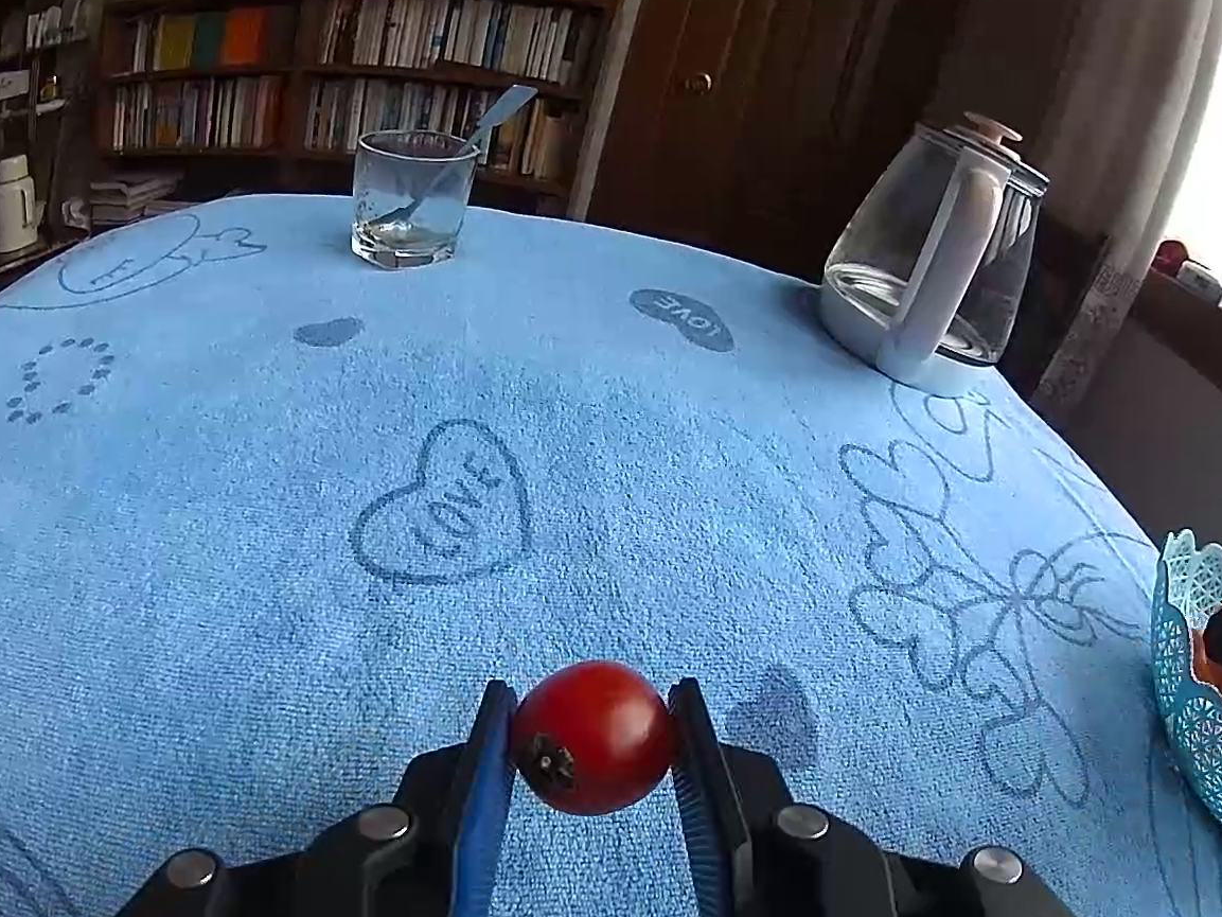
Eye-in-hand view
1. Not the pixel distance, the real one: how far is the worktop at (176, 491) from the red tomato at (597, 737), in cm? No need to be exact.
17
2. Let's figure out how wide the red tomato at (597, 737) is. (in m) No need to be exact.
0.03
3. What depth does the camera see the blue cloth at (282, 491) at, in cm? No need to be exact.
20
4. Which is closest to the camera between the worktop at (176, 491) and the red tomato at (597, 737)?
red tomato
